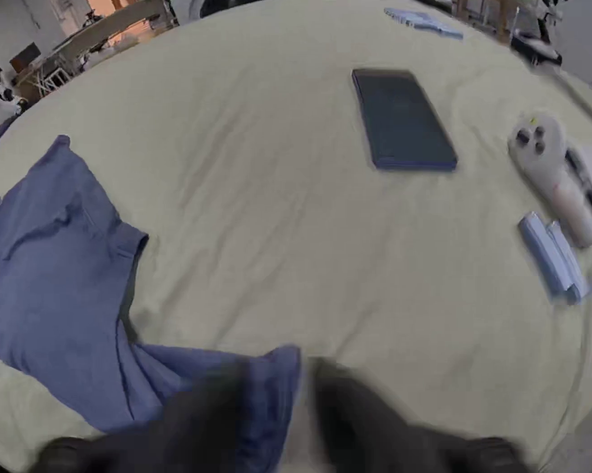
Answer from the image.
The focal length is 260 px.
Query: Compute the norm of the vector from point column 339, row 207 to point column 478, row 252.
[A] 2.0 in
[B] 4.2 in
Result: [B] 4.2 in
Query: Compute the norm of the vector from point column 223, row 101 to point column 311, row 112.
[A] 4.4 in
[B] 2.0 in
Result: [A] 4.4 in
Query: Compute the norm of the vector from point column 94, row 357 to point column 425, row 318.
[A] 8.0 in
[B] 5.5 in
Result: [A] 8.0 in
